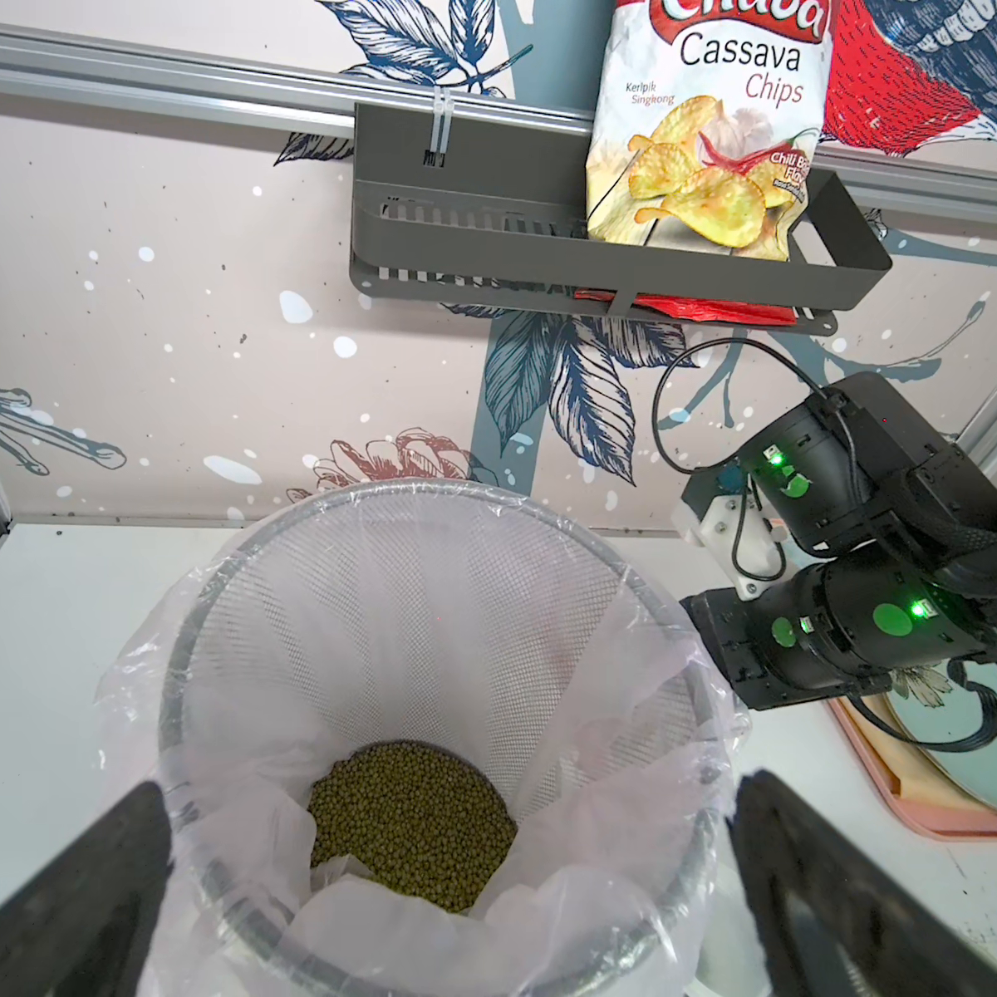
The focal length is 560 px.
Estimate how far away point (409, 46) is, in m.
0.44
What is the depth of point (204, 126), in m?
0.46
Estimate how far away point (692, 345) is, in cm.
63.2
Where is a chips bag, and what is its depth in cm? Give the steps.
Position in the image: (716, 71)
Opposite edges: (598, 107), (819, 132)
Size in the image = sqrt((819 - 598)^2 + (132 - 107)^2) = 222 px
Actual size: about 15.9 cm
Distance from the camera = focal length * actual size / size in the image = 560 * 15.9 / 222 = 40.1 cm
